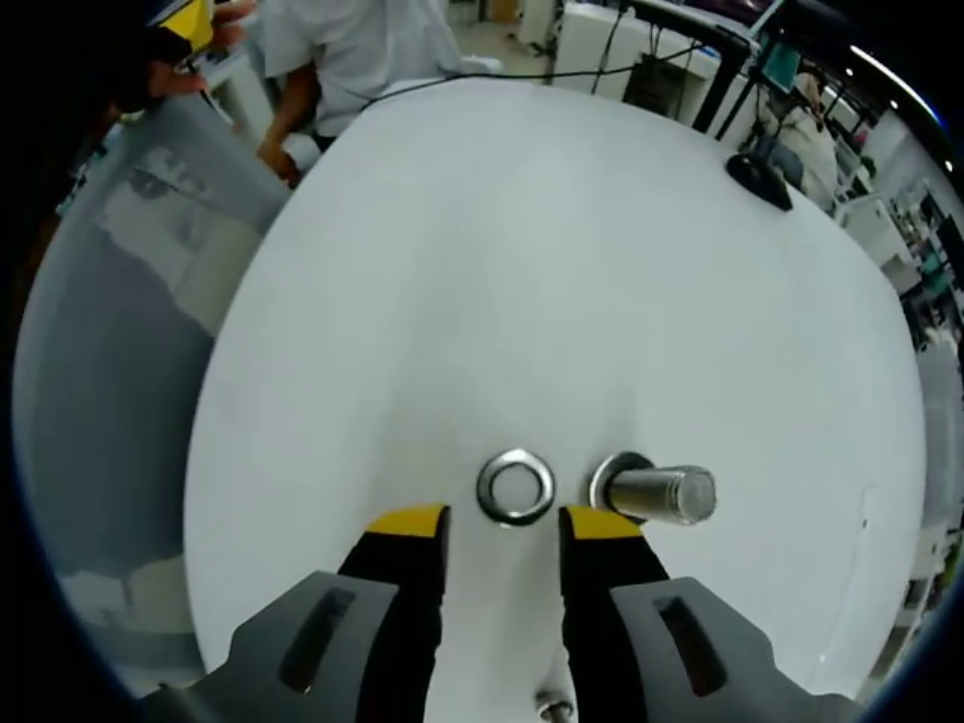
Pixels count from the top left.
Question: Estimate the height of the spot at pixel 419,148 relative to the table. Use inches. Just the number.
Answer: 0.0

